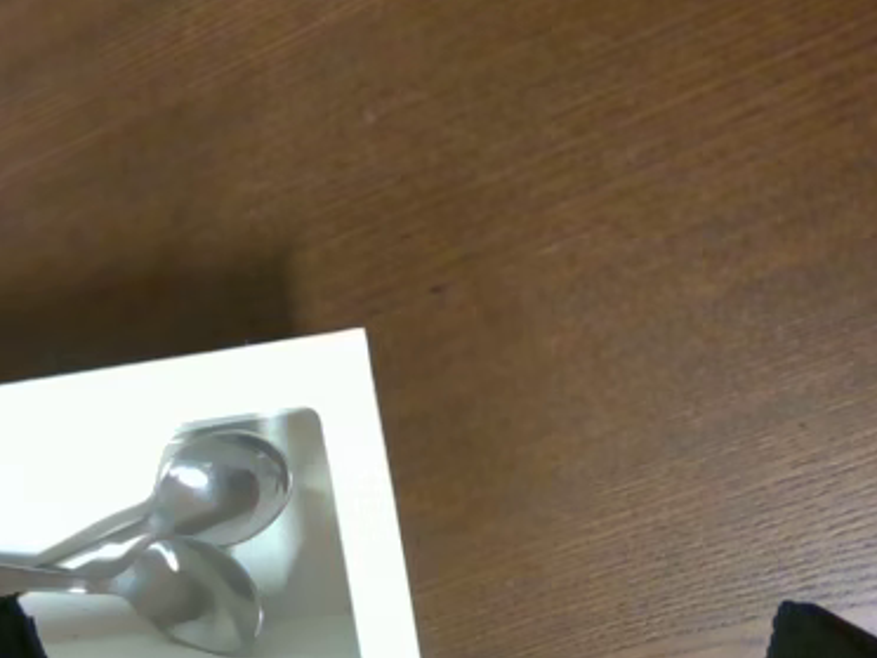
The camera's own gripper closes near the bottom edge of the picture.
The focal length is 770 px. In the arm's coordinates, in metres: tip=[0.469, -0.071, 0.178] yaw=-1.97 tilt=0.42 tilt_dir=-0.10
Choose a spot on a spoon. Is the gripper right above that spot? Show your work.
Spoon: pixel (182, 583)
Where the gripper would land: (463, 442)
Error right in the picture: about -0.100 m
Error up in the picture: about -0.052 m
Picture right, in the arm's axes = (cos(yaw), sin(yaw)) = (cos(-1.97), sin(-1.97)) = (-0.389, -0.921)
Picture up, in the arm's axes = (-sin(yaw), cos(yaw)) = (0.921, -0.389)
Move = error right * picture right + error up * picture up = -0.100 * (-0.389, -0.921) + (-0.052) * (0.921, -0.389) = (-0.009, 0.112) m
New position = tip + move = (0.469, -0.071) + (-0.009, 0.112) = (0.460, 0.041) m
Length of the move = sqrt((-0.009)^2 + 0.112^2) = 0.112 m
Lined up (within 0.02 m)? 0.112 >= 0.02, so no
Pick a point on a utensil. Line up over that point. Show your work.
Utensil: pixel (220, 498)
Where the gripper would land: (463, 442)
Error right in the picture: about -0.085 m
Error up in the picture: about -0.021 m
Picture right, in the arm's axes = (cos(yaw), sin(yaw)) = (cos(-1.97), sin(-1.97)) = (-0.389, -0.921)
Picture up, in the arm's axes = (-sin(yaw), cos(yaw)) = (0.921, -0.389)
Move = error right * picture right + error up * picture up = -0.085 * (-0.389, -0.921) + (-0.021) * (0.921, -0.389) = (0.014, 0.086) m
New position = tip + move = (0.469, -0.071) + (0.014, 0.086) = (0.483, 0.015) m
Length of the move = sqrt(0.014^2 + 0.086^2) = 0.087 m
Already lined up (within 0.02 m)? 0.087 >= 0.02, so no
